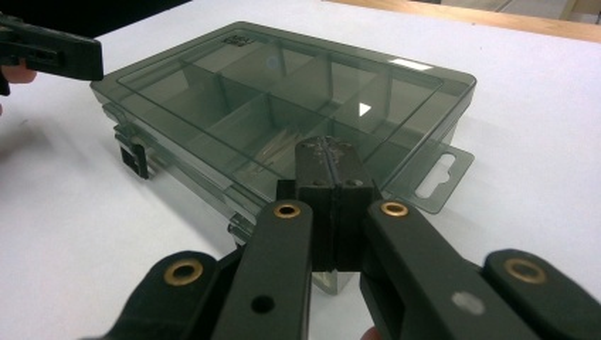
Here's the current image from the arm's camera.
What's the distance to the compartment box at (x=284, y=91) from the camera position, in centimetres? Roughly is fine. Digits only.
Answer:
20
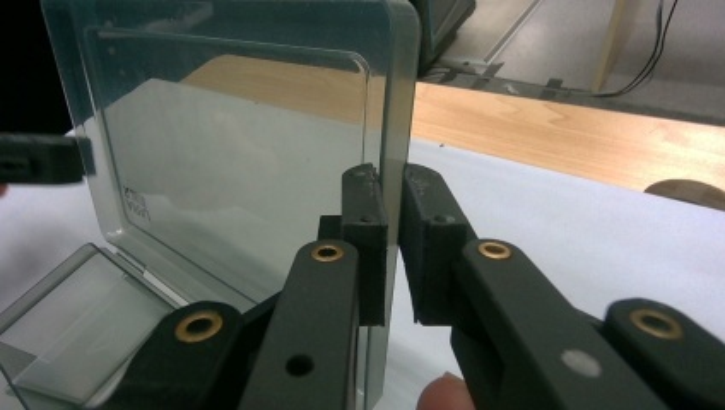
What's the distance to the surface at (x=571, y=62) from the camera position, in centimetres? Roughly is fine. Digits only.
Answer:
147
